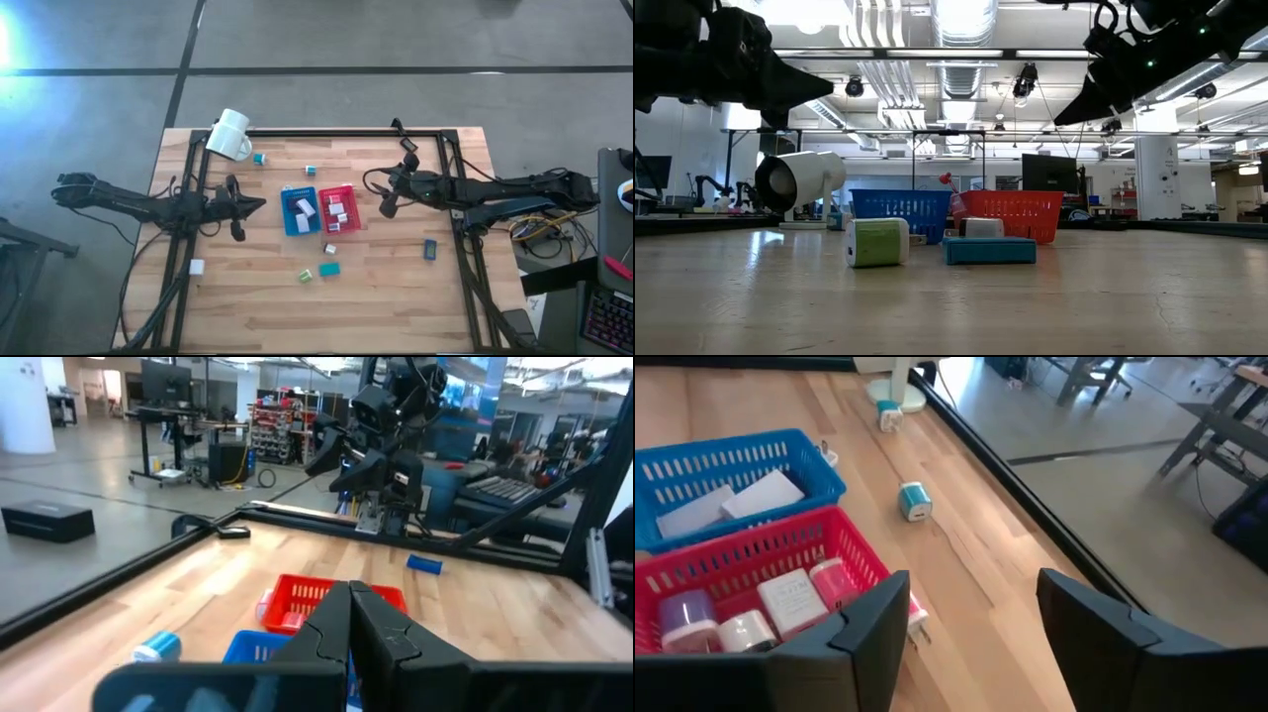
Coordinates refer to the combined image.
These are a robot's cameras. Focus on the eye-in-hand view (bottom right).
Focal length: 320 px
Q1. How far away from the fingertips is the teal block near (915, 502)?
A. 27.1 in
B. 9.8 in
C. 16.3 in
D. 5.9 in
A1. B

